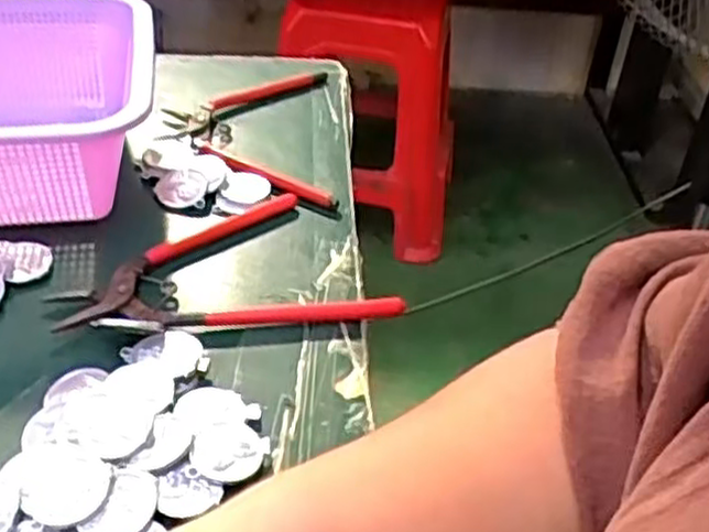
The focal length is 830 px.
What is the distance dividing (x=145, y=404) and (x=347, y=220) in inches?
7.01

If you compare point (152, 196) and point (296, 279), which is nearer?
point (296, 279)

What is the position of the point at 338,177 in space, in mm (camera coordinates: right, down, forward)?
(-10, -54, 513)

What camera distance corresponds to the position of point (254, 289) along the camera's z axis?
41.9 cm

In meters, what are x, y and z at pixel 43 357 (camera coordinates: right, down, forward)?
(-0.140, 0.041, 0.373)

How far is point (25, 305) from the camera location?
1.314ft

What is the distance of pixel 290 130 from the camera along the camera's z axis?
1.830 ft

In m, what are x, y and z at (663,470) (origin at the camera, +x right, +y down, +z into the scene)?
(0.086, 0.057, 0.230)

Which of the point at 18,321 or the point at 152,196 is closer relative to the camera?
the point at 18,321

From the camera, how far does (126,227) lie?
46.2 cm

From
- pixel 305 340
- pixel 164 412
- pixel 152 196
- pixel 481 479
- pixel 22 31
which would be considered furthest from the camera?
pixel 22 31

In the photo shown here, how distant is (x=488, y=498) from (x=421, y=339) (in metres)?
1.216

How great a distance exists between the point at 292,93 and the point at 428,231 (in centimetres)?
108.7

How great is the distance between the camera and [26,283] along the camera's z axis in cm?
41.0

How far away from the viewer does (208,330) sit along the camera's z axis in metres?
0.394

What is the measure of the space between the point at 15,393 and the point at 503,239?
152.9 cm

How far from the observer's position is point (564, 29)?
89.46 inches

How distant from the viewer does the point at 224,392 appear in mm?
360

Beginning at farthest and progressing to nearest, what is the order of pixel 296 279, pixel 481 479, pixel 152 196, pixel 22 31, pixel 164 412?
pixel 22 31 > pixel 152 196 > pixel 296 279 > pixel 164 412 > pixel 481 479

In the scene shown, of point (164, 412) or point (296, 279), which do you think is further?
point (296, 279)

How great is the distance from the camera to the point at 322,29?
1.503m

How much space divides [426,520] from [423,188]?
55.20 inches

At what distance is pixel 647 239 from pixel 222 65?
39.2 cm
